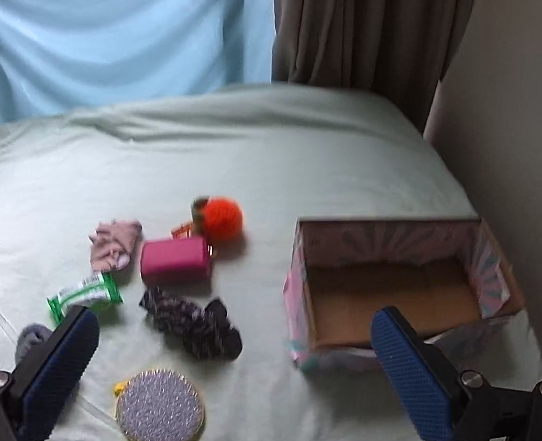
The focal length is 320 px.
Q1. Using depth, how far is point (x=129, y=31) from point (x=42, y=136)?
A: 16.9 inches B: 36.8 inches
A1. A

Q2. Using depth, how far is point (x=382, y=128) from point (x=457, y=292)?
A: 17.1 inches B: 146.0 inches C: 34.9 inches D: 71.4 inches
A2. A

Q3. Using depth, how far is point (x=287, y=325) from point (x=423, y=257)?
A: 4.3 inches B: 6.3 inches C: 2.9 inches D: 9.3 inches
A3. D

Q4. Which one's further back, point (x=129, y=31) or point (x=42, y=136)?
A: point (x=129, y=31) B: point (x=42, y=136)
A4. A

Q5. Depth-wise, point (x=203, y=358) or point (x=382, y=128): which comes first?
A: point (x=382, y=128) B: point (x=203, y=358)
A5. B

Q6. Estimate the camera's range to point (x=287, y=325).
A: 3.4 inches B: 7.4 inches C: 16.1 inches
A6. C

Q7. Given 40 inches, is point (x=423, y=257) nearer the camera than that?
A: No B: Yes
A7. B

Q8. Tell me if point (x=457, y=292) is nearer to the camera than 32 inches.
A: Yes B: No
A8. A

